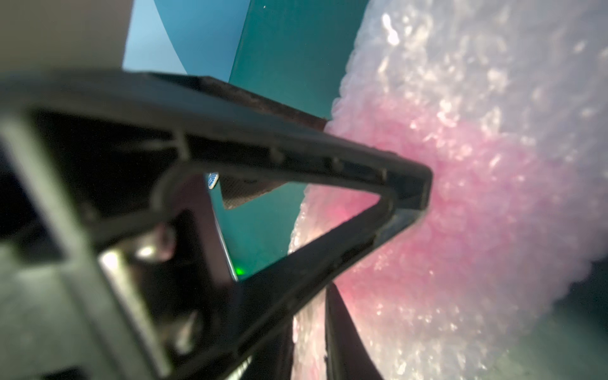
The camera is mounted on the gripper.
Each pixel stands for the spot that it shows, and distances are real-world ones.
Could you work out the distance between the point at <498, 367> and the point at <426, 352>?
approx. 35 mm
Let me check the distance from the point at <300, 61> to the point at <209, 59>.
approx. 256 mm
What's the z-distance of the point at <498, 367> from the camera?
approx. 111 mm
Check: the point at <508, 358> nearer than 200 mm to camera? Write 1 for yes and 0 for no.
1
